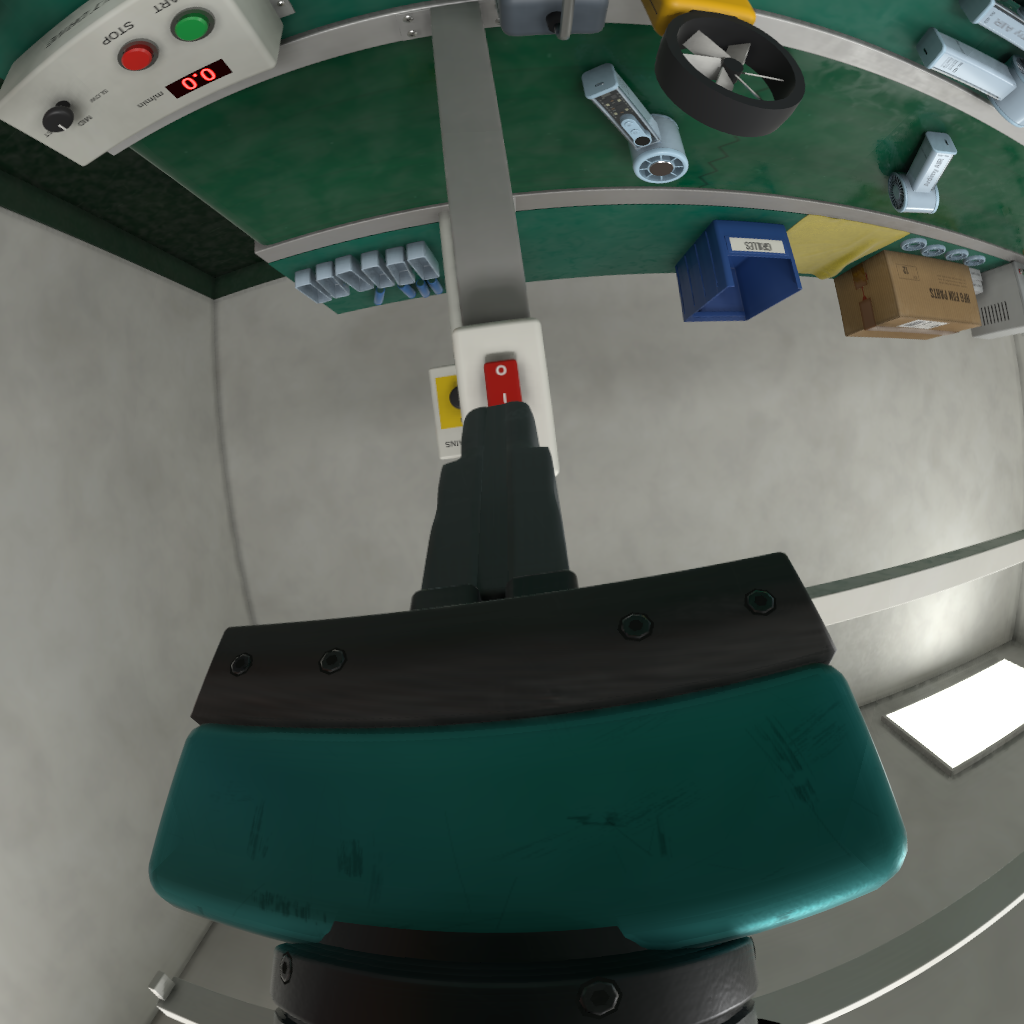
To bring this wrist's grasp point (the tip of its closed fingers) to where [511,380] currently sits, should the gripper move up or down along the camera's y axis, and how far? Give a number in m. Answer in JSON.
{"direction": "up", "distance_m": 0.039}

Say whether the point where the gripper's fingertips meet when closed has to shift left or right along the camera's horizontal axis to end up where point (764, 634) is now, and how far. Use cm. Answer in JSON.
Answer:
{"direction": "right", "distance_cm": 3.5}

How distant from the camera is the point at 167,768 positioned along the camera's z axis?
1.282 metres

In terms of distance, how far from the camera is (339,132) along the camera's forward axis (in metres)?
0.370

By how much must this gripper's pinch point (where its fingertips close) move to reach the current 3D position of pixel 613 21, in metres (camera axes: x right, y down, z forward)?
(0.086, -0.383, 0.094)

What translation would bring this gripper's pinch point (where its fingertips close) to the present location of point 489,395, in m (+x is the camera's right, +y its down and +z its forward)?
(-0.008, -0.032, 0.066)

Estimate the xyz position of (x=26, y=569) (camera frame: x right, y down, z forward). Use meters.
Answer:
(-1.367, 0.162, 0.868)

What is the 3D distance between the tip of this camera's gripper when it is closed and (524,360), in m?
0.088

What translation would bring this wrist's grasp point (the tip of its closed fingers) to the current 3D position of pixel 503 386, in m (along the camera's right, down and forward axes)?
(-0.002, -0.036, 0.066)

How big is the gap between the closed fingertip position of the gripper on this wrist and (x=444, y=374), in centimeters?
47.6

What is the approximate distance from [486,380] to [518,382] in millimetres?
15

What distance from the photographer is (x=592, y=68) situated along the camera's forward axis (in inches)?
12.44

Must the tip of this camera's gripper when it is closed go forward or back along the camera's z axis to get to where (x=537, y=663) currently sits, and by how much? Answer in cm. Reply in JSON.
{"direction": "back", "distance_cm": 9.2}

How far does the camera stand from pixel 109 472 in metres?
1.266

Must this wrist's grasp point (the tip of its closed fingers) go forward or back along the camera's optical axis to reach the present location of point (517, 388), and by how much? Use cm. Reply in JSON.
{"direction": "forward", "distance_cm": 6.5}

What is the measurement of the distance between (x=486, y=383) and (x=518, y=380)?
0.049 ft

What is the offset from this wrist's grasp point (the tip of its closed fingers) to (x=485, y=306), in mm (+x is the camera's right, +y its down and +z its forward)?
(-12, -91, 98)

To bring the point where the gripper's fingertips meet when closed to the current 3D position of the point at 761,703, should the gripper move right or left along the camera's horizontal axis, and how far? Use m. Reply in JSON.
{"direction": "right", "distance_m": 0.031}

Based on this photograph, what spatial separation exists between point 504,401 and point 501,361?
2.0 cm

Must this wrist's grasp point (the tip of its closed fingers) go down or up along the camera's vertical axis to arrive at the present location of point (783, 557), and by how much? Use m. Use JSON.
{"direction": "down", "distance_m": 0.029}
